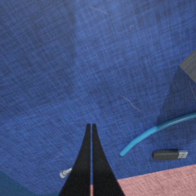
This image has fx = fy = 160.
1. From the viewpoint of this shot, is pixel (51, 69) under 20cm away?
yes
